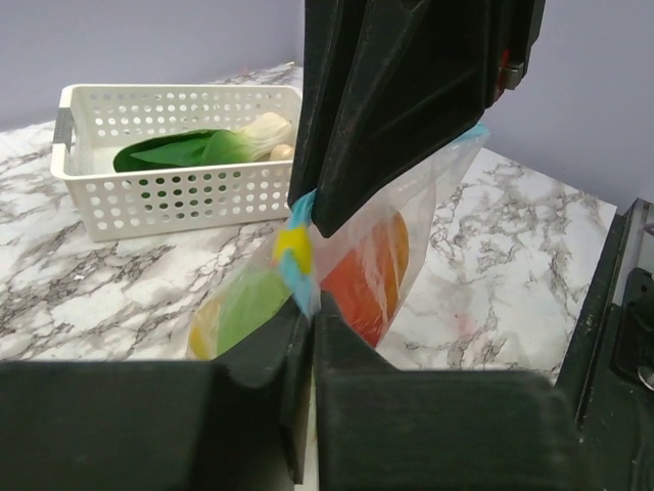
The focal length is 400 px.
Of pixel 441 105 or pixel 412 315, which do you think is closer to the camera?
pixel 441 105

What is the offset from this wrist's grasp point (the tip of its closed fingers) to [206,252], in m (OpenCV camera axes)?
(-0.123, -0.017, 0.273)

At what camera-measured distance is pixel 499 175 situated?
659 mm

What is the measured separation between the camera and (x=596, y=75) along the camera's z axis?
0.61m

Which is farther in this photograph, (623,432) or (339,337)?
(623,432)

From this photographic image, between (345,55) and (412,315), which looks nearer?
(345,55)

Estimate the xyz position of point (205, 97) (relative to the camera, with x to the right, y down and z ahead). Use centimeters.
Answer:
(-17.1, -21.0, 54.8)

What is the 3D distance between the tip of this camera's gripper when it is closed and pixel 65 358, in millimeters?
268

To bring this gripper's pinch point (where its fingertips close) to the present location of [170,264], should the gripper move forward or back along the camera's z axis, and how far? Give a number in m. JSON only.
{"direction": "forward", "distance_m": 0.253}

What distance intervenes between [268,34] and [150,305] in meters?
0.68

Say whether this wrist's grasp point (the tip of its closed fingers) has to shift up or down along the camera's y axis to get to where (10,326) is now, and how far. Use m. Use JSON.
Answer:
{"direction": "down", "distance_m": 0.044}

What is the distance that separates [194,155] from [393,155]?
340 mm

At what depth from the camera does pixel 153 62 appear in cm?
66.2

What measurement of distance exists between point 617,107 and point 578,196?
144mm

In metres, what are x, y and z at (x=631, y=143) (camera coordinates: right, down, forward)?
(0.476, -0.168, 0.624)

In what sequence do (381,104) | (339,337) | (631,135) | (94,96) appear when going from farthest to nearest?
(631,135)
(94,96)
(381,104)
(339,337)

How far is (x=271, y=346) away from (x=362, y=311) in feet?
0.42

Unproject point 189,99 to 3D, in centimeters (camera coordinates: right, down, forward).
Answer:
(-19.0, -20.4, 53.9)

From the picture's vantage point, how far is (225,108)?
56.6cm

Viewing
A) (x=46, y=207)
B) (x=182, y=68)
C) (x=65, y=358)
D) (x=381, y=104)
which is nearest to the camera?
(x=381, y=104)

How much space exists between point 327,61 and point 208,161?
12.82 inches

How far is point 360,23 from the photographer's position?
0.417 feet

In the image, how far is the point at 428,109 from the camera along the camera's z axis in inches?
5.78

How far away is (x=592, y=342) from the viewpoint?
0.41 m

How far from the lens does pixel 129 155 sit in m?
0.43

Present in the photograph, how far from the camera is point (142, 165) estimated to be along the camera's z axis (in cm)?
41.5
